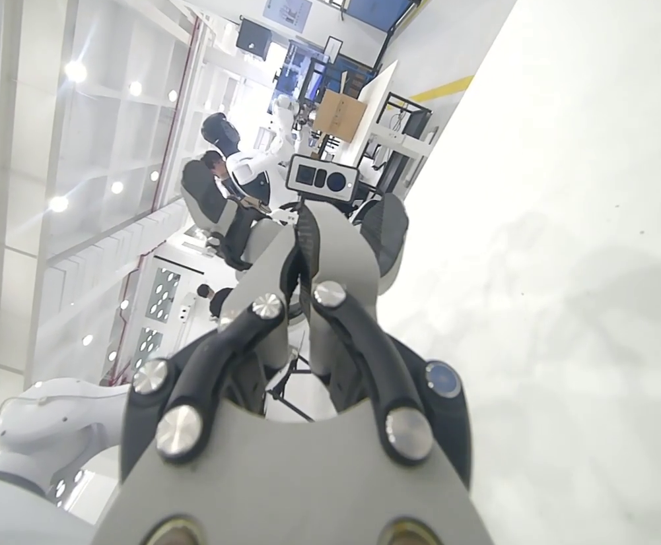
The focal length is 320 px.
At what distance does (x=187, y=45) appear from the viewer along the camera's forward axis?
4.32 metres

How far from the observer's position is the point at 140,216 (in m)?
5.11

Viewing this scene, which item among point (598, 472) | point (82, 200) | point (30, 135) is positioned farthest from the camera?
point (82, 200)

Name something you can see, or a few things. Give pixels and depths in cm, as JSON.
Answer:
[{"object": "tabletop", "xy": [571, 239], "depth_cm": 25.4}]

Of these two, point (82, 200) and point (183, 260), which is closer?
point (82, 200)

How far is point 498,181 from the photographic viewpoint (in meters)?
0.35

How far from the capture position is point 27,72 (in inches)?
94.25

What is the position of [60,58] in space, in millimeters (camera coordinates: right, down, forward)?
(-2670, -2114, 2406)

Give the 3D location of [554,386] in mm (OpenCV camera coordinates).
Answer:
(157, 77, 239)

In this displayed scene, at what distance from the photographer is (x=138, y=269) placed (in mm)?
5320

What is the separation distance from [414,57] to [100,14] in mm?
3747

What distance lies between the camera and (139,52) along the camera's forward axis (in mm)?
3570

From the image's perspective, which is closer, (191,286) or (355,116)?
(355,116)

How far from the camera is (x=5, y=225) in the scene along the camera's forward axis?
2.95m

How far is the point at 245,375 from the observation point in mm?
83

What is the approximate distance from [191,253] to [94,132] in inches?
101.96

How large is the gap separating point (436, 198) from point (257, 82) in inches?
215.42

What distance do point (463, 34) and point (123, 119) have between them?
4474 mm
